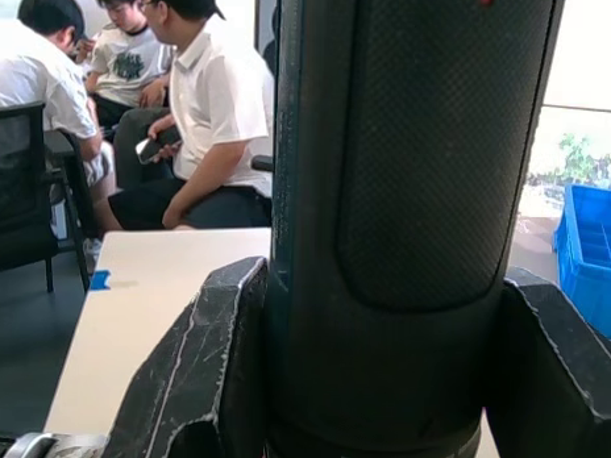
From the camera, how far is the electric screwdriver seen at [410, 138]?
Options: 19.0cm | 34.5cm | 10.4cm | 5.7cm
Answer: 5.7cm
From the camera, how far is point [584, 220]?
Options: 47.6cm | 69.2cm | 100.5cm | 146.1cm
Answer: 69.2cm
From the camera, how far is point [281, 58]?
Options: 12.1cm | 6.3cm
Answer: 6.3cm
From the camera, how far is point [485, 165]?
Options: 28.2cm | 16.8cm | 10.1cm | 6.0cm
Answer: 6.0cm
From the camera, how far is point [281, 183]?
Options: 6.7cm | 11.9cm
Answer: 6.7cm
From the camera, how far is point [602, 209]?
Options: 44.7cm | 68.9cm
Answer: 68.9cm
